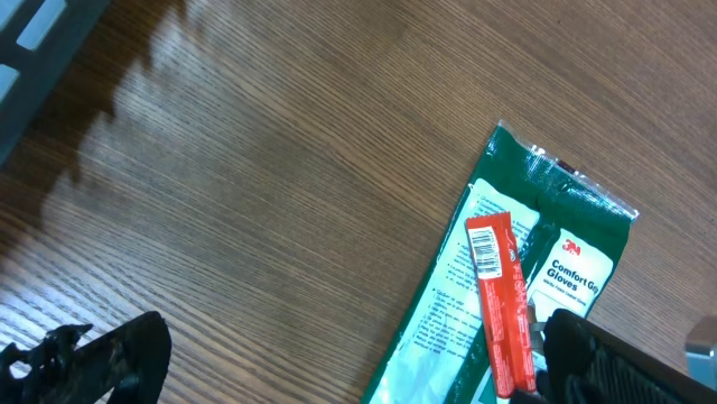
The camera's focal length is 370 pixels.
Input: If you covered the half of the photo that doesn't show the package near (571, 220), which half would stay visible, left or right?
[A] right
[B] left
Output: A
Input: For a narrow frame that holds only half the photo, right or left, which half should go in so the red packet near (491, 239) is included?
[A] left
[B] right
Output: B
